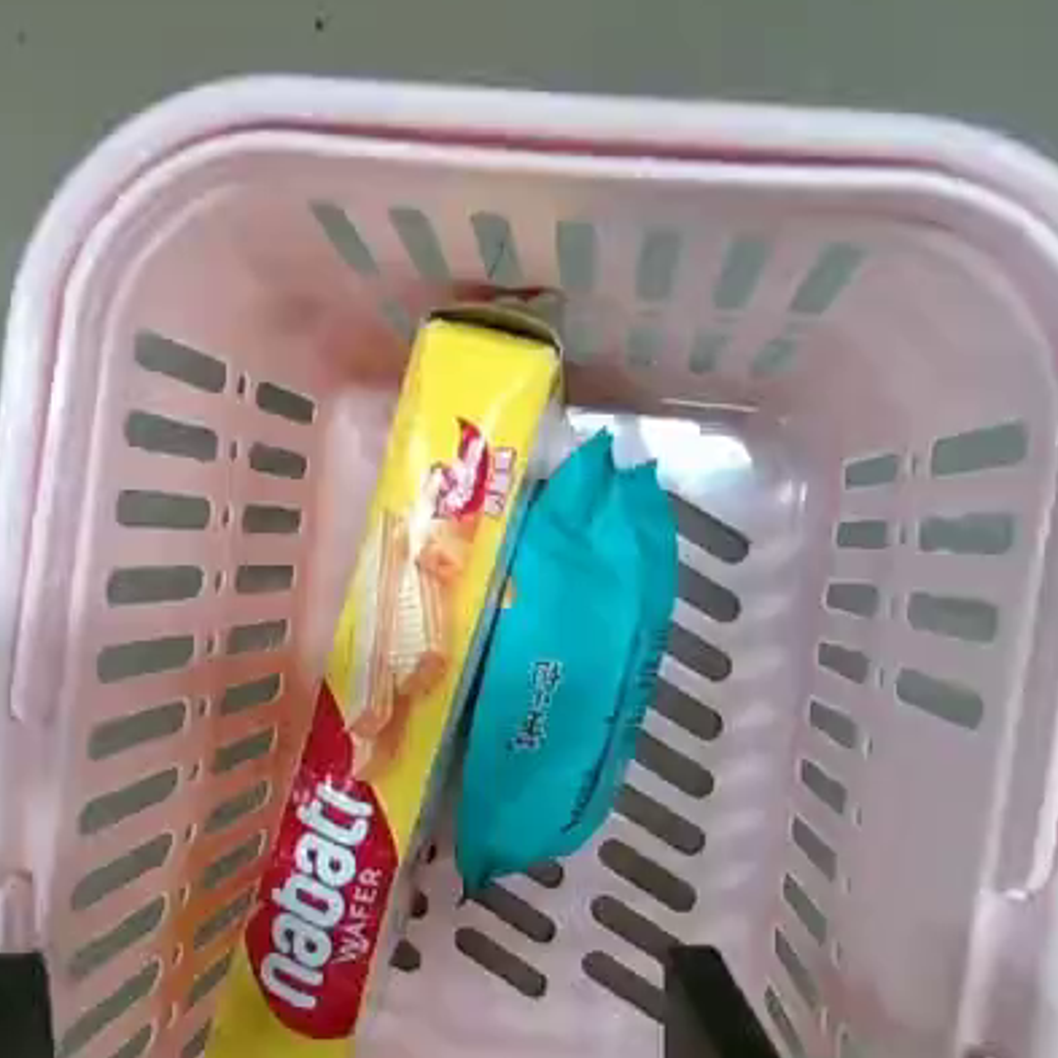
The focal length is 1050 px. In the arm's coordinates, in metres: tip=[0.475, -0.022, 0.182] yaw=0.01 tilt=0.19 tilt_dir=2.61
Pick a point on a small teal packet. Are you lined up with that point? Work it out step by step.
Small teal packet: at (561, 655)
Where the gripper would land: (472, 781)
Error right in the picture: about 0.024 m
Error up in the picture: about 0.035 m
Picture right, in the arm's axes = (cos(yaw), sin(yaw)) = (cos(0.01), sin(0.01)) = (1.000, 0.010)
Picture up, in the arm's axes = (-sin(yaw), cos(yaw)) = (-0.010, 1.000)
Move = error right * picture right + error up * picture up = 0.024 * (1.000, 0.010) + 0.035 * (-0.010, 1.000) = (0.024, 0.035) m
Goal = tip + move = (0.475, -0.022) + (0.024, 0.035) = (0.499, 0.013) m
Distance to move = sqrt(0.024^2 + 0.035^2) = 0.042 m
Lined up (within 0.02 m)? 0.042 >= 0.02, so no
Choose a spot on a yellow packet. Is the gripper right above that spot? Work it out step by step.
Yellow packet: at (375, 725)
Where the gripper would land: (472, 781)
Error right in the picture: about -0.016 m
Error up in the picture: about 0.022 m
Picture right, in the arm's axes = (cos(yaw), sin(yaw)) = (cos(0.01), sin(0.01)) = (1.000, 0.010)
Picture up, in the arm's axes = (-sin(yaw), cos(yaw)) = (-0.010, 1.000)
Move = error right * picture right + error up * picture up = -0.016 * (1.000, 0.010) + 0.022 * (-0.010, 1.000) = (-0.016, 0.022) m
Goal = tip + move = (0.475, -0.022) + (-0.016, 0.022) = (0.459, 0.000) m
Distance to move = sqrt((-0.016)^2 + 0.022^2) = 0.027 m
Lined up (within 0.02 m)? 0.027 >= 0.02, so no
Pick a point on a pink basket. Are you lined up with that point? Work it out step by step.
Pink basket: at (98, 561)
Where the gripper would land: (472, 781)
Error right in the picture: about -0.064 m
Error up in the picture: about 0.061 m
Picture right, in the arm's axes = (cos(yaw), sin(yaw)) = (cos(0.01), sin(0.01)) = (1.000, 0.010)
Picture up, in the arm's axes = (-sin(yaw), cos(yaw)) = (-0.010, 1.000)
Move = error right * picture right + error up * picture up = -0.064 * (1.000, 0.010) + 0.061 * (-0.010, 1.000) = (-0.065, 0.060) m
Goal = tip + move = (0.475, -0.022) + (-0.065, 0.060) = (0.410, 0.038) m
Distance to move = sqrt((-0.065)^2 + 0.060^2) = 0.088 m
Lined up (within 0.02 m)? 0.088 >= 0.02, so no
